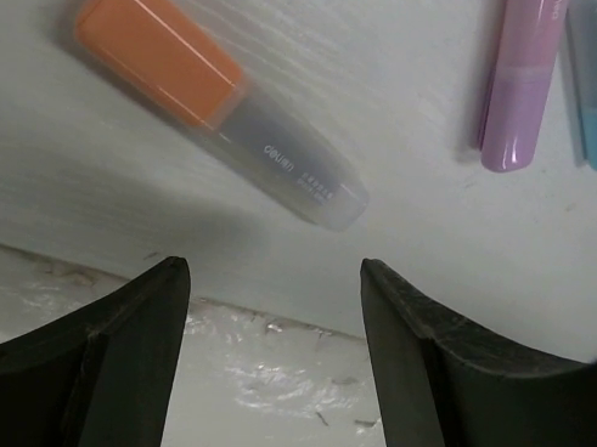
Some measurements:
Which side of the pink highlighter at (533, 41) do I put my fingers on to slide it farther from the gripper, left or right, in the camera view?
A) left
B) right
A
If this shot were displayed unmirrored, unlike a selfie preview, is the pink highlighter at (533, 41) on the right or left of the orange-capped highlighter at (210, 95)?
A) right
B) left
A
